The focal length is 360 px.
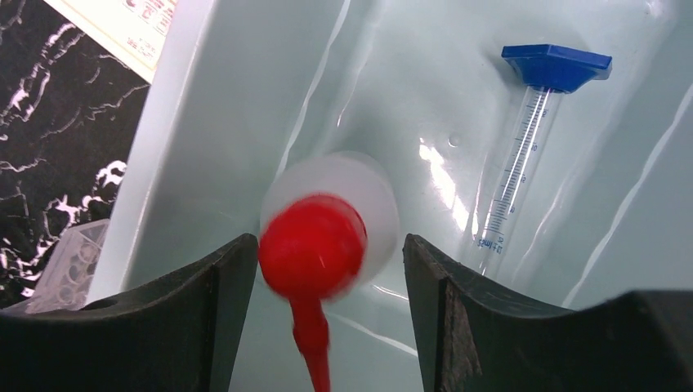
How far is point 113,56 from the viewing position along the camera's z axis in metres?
0.251

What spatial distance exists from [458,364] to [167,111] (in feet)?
0.331

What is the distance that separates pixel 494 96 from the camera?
0.219m

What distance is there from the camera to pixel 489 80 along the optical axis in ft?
0.715

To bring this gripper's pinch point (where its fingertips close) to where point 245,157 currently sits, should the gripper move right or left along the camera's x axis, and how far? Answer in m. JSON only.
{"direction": "left", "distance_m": 0.036}

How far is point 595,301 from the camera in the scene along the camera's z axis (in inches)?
7.18

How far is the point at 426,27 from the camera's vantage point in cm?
21.8

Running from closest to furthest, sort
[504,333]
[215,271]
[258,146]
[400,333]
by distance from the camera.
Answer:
[504,333] < [215,271] < [258,146] < [400,333]

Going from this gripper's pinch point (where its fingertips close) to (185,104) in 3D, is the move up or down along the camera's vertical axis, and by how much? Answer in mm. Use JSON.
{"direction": "up", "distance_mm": 45}

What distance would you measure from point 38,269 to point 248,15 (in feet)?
0.988

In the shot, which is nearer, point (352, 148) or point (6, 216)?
point (352, 148)

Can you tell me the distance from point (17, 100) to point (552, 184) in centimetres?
38.5

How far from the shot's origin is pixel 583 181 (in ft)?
0.709

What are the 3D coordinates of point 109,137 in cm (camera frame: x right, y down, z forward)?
(-17.6, -4.6, 26.0)

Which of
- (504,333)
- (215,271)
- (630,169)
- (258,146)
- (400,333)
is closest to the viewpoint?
(504,333)

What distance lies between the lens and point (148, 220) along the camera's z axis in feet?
0.354

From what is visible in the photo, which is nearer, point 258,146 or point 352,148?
point 258,146

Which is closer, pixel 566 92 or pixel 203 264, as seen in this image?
pixel 203 264

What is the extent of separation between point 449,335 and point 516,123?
0.176 metres

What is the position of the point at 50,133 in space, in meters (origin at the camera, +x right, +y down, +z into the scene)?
(-0.225, -0.050, 0.265)

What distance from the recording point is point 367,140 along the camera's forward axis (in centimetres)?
23.2

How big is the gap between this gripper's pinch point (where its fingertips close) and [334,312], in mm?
126

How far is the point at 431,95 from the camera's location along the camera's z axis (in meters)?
0.223

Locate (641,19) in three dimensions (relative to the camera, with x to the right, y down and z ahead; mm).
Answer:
(171, -105, 204)

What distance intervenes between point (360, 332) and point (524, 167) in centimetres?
15.9

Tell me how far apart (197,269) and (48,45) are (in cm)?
26.9

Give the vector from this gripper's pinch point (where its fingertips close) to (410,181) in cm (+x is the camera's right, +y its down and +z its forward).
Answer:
(5.0, -2.9, 8.4)
